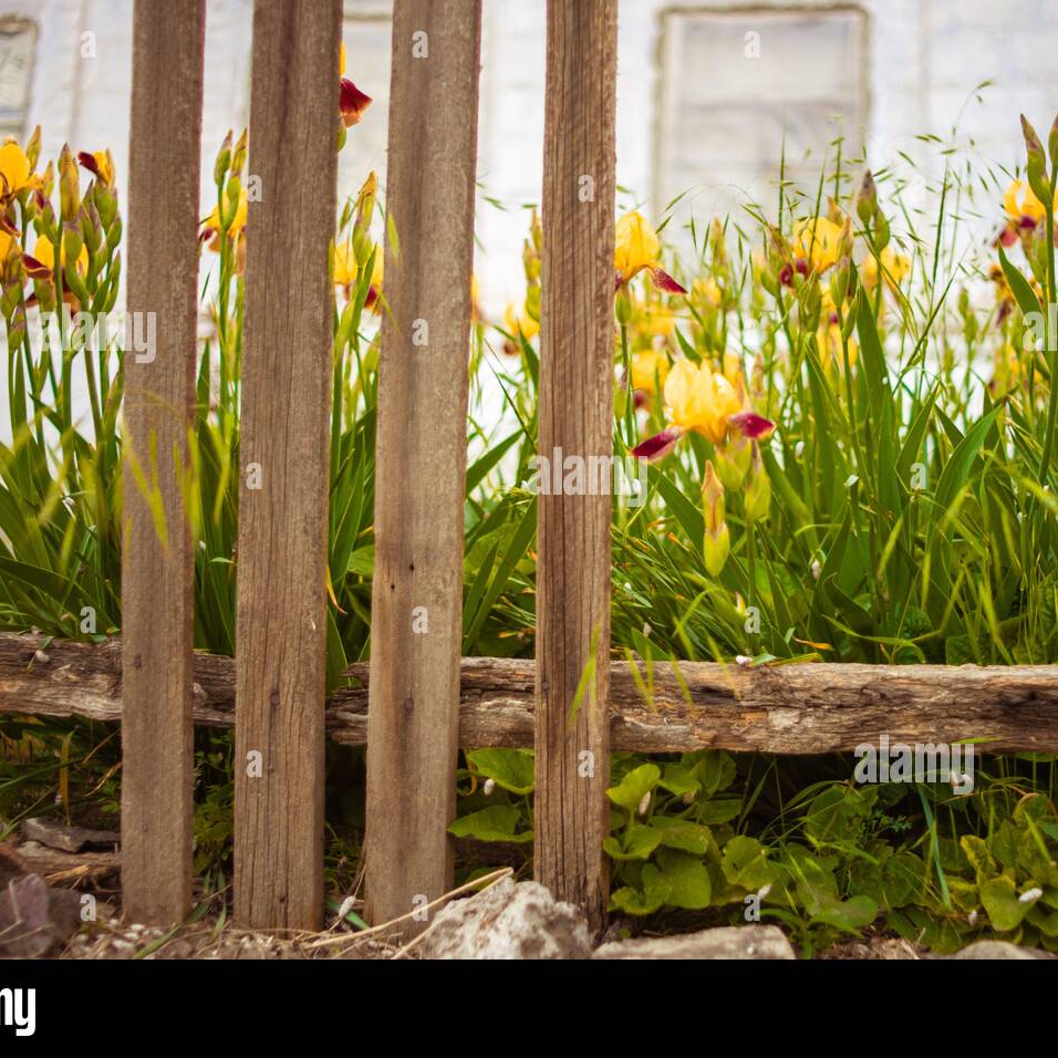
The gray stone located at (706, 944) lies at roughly 95.9 cm from the camera.
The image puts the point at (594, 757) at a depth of 99.5 cm.
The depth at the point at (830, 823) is 103.7 cm.
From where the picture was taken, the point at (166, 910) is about 105.0 cm away.
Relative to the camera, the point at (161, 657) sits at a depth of 103.5 cm.
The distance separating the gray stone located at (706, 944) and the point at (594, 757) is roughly 15.0 cm.
